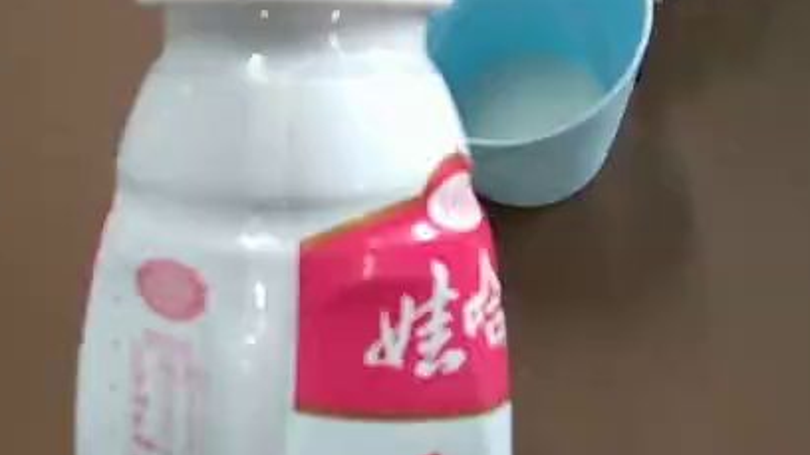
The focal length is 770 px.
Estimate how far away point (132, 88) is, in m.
0.348
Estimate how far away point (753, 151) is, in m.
0.258
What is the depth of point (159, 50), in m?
0.352
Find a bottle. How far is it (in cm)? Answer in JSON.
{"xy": [296, 350], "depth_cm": 8.4}
